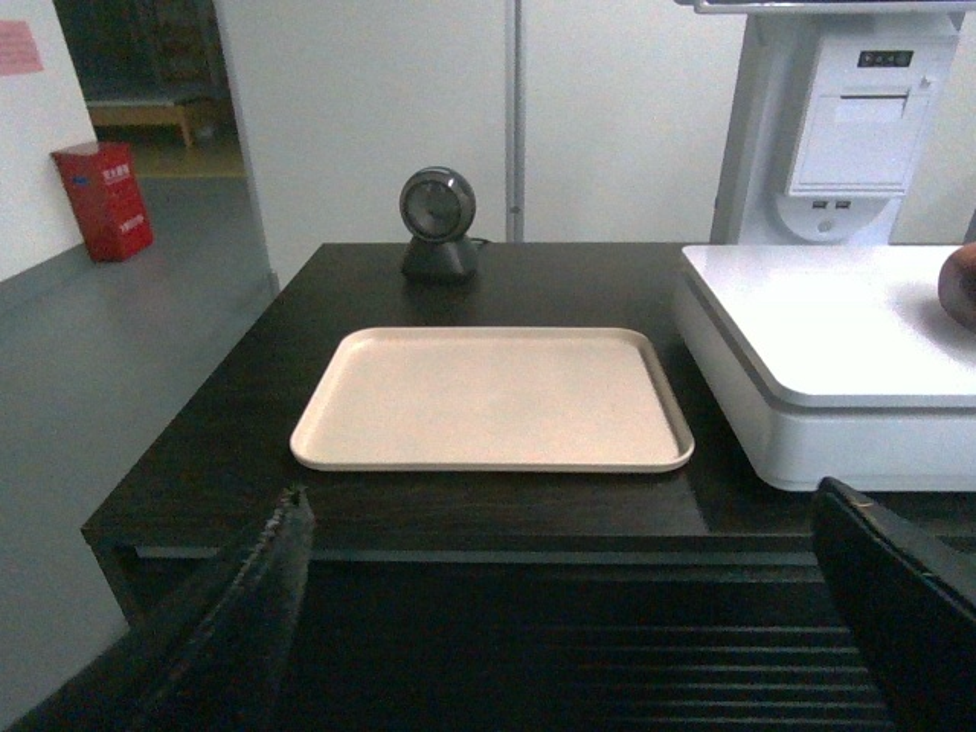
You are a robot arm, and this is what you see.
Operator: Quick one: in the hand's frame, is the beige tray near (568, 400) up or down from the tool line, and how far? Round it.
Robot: 0.21 metres down
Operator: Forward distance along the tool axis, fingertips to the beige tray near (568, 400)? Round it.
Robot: 0.36 metres
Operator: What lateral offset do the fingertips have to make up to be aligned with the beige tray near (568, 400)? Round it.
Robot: 0.05 metres to the right
